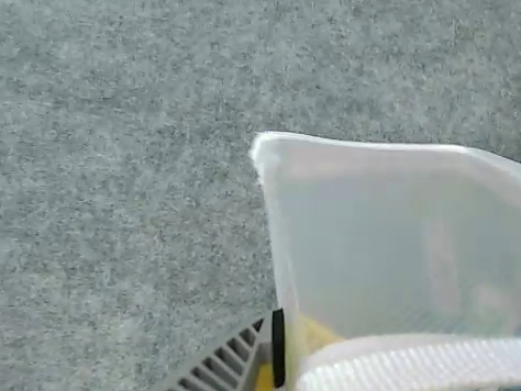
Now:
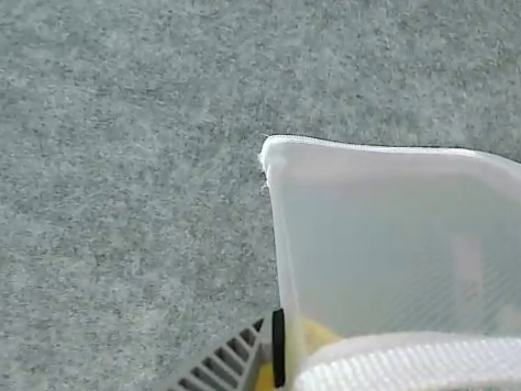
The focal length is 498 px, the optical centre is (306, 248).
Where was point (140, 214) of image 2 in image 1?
[106, 224]
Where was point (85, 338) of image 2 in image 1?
[61, 353]
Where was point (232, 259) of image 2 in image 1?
[203, 261]
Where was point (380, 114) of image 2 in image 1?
[341, 104]
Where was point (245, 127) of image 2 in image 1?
[206, 128]
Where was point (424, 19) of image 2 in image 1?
[378, 3]
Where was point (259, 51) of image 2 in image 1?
[214, 49]
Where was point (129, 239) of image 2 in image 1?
[98, 250]
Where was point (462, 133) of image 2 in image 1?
[424, 115]
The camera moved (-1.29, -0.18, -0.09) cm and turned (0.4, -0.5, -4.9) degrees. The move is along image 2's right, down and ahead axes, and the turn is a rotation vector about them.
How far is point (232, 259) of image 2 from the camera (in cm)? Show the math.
Match in image 1: (203, 261)
Lens distortion: small
Corrected for the turn = (203, 261) rotated by (-0.4, 0.5, 4.9) degrees = (207, 256)
Parallax in x = 207 - 232 = -25 px
Pixels from centre = 207 - 306 = -99 px
Depth = (focal length * move right - pixels from centre * move ahead) / parallax = (498 * (-1.29) - (-99) * (-0.09)) / (-25) = (-642.42 - 8.91) / (-25) = -651.33 / (-25) = 26.1 cm
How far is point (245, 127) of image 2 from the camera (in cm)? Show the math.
Match in image 1: (206, 128)
Lens distortion: small
Corrected for the turn = (206, 128) rotated by (-0.4, 0.5, 4.9) degrees = (221, 124)
Parallax in x = 221 - 245 = -24 px
Pixels from centre = 221 - 306 = -85 px
Depth = (focal length * move right - pixels from centre * move ahead) / parallax = (498 * (-1.29) - (-85) * (-0.09)) / (-24) = (-642.42 - 7.65) / (-24) = -650.07 / (-24) = 27.1 cm
